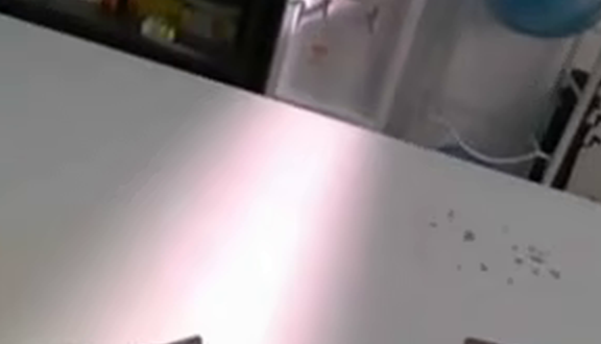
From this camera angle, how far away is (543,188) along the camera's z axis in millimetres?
659

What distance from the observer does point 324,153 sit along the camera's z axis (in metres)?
0.602

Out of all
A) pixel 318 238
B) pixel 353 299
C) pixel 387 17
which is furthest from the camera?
pixel 387 17

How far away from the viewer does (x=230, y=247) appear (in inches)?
17.25

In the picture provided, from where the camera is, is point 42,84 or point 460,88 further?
point 460,88

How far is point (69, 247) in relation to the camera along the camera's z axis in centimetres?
39.7

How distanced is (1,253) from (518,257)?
0.366m

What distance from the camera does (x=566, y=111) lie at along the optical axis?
71.48 inches

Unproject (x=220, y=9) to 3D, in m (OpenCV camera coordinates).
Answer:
(-0.219, -0.441, 1.870)

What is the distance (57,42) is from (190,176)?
0.258m

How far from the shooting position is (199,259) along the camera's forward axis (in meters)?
0.418

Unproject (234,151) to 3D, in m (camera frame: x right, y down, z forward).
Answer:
(-0.054, -0.017, 0.561)

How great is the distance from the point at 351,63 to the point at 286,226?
3.902ft

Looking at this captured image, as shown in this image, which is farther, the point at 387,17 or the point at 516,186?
the point at 387,17

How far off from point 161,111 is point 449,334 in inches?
12.32

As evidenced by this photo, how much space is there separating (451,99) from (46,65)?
147.6 centimetres

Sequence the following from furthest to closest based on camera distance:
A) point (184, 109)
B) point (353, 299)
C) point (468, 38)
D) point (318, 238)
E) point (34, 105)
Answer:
point (468, 38)
point (184, 109)
point (34, 105)
point (318, 238)
point (353, 299)

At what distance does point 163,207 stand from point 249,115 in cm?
19.0

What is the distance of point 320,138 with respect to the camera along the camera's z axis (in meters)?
0.627

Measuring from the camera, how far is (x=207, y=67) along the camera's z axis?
175.6cm

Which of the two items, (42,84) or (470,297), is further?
(42,84)

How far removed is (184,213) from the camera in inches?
18.08

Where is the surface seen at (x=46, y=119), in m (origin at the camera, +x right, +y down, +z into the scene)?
(-0.195, -0.040, 0.526)
